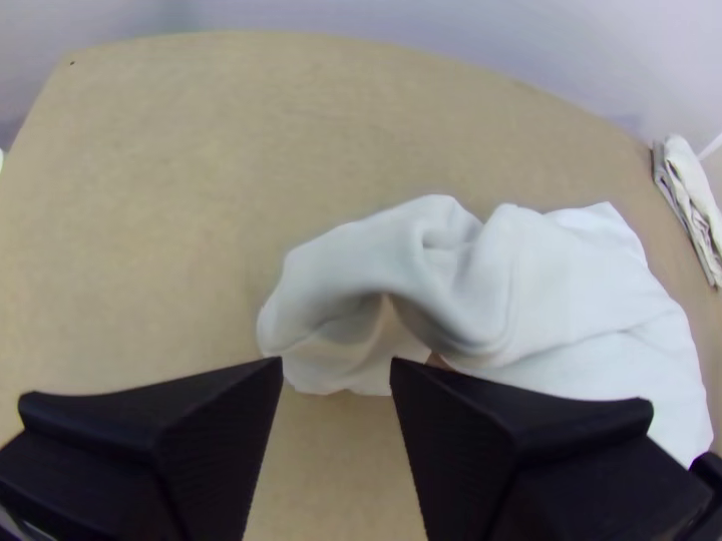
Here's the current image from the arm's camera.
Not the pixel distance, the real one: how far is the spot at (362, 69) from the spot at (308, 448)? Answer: 0.337 m
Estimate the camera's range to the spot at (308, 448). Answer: 0.180 m
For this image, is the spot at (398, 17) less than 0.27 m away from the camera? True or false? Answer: false
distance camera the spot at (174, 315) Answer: 0.187 m
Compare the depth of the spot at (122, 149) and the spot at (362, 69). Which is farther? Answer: the spot at (362, 69)
